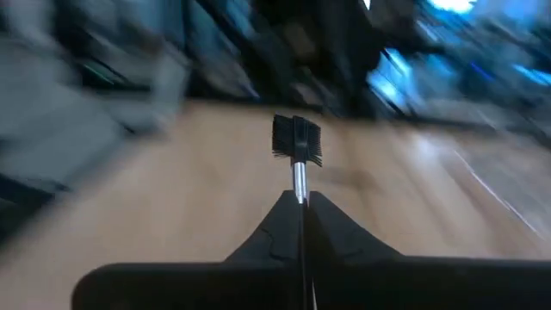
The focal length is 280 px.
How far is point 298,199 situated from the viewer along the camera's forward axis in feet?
0.319

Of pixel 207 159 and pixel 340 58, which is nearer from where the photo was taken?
pixel 207 159

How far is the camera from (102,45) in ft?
1.961

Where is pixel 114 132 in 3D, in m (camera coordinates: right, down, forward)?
(-0.246, -0.038, 0.434)

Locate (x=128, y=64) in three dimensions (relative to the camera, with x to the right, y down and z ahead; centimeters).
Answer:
(-32.2, -20.7, 62.0)

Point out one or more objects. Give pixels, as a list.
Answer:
- brush (297, 142)

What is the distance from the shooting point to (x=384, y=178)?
1.233 feet

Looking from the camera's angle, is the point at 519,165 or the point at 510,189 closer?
the point at 510,189

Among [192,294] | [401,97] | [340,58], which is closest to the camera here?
[192,294]

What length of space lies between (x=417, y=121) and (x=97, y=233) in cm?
57.2

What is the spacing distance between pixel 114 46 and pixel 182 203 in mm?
486

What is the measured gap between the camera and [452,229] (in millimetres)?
298

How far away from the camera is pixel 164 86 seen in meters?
0.519

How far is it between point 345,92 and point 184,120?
317 mm

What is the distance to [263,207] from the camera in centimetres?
30.6

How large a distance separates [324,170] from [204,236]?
186 millimetres

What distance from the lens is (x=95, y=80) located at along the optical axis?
60.1 centimetres

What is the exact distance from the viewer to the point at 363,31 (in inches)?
20.42
